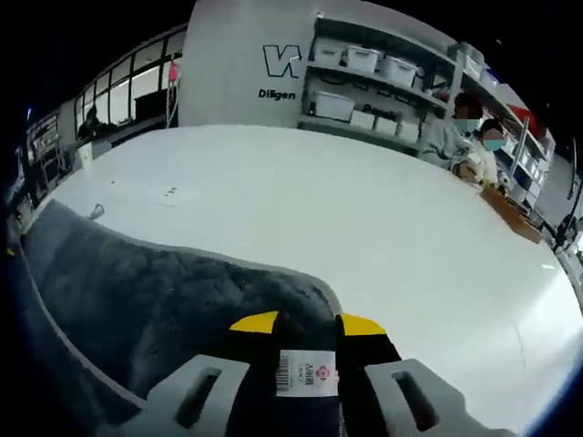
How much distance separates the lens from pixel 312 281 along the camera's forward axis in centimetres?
14.6

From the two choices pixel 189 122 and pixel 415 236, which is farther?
pixel 189 122

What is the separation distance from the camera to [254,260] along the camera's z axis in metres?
0.16

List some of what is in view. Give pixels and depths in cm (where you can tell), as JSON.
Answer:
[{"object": "towel", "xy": [164, 300], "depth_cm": 10.5}, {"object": "wooden tray", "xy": [510, 211]}, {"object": "white label", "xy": [305, 371], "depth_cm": 8.6}]

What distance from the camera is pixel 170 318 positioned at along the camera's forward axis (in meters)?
0.10

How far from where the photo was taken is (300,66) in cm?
167.7

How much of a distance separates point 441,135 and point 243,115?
2179 mm

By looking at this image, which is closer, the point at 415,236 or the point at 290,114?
the point at 415,236

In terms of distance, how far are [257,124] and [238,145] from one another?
6.820 ft

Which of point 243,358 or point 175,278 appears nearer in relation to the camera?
point 243,358

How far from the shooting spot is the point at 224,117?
2053mm

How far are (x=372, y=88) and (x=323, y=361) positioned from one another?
8.336 ft

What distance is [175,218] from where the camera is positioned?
188 millimetres

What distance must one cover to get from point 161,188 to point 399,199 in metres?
0.39

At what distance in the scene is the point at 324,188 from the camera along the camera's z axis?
28.9cm

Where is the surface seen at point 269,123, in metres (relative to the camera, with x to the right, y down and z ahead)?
(-0.409, -1.307, 2.144)

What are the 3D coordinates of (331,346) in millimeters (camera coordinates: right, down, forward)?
(18, 74, 102)

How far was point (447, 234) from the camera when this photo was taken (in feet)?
0.79
